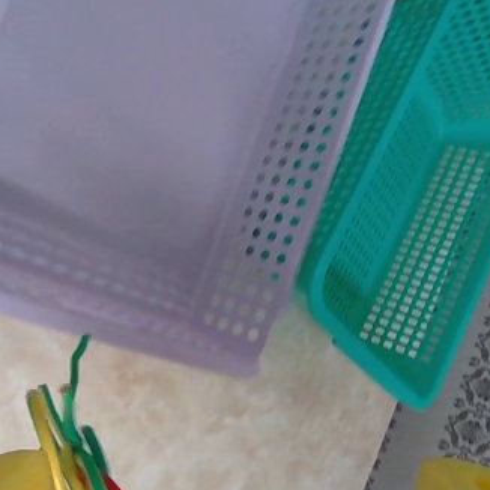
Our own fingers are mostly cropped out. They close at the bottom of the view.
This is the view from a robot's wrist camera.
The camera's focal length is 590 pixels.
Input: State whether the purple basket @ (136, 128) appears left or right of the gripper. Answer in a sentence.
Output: Horizontally, the purple basket @ (136, 128) is offset from the gripper to the left.
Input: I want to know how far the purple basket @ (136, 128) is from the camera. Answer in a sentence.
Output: From where the picture was taken, the purple basket @ (136, 128) is about 0.403 metres away.
